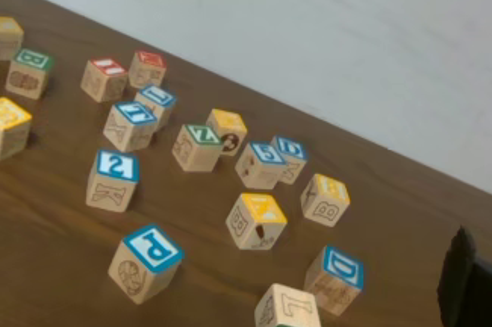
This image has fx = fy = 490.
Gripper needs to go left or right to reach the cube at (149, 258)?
Left, that's it.
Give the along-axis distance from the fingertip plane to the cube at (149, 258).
The cube at (149, 258) is 0.159 m ahead.
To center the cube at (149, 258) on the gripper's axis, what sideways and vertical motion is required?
Move the gripper 0.025 m to the left and 0.117 m down.
